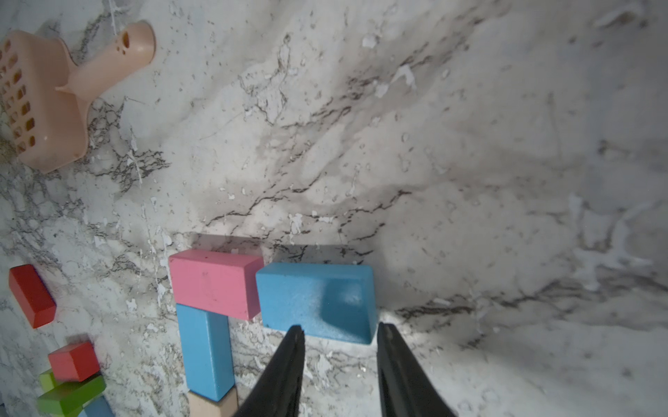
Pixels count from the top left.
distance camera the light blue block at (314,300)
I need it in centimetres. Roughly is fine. 10
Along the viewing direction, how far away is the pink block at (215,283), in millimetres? 129
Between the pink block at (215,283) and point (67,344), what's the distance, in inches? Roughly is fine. 11
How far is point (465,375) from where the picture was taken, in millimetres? 99
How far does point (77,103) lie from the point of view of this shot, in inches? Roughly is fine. 7
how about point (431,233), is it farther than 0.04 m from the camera Yes.
